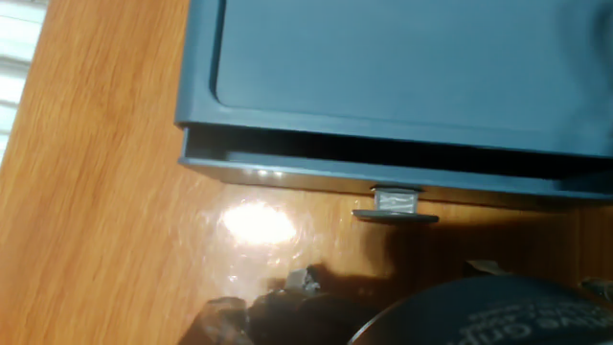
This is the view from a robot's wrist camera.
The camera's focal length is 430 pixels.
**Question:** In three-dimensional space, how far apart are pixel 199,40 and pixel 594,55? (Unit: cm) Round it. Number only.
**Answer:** 17

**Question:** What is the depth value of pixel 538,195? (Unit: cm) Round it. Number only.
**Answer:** 20

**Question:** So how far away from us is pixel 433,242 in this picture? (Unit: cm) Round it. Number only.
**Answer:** 25

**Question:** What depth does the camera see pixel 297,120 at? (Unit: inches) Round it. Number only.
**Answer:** 7

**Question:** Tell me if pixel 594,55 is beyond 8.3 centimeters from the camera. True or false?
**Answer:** True.

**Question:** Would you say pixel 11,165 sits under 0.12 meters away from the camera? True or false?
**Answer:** False.

